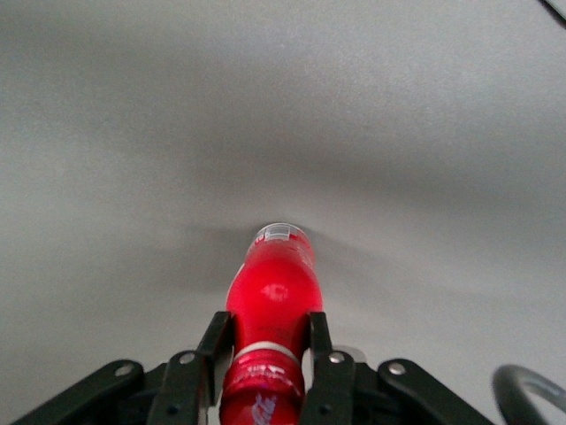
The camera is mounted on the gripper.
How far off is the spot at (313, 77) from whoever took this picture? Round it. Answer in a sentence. It's roughly 26 centimetres from the lens.
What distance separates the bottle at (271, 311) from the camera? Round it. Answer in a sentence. It's 14 centimetres away.
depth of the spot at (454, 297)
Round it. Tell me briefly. About 29 centimetres.
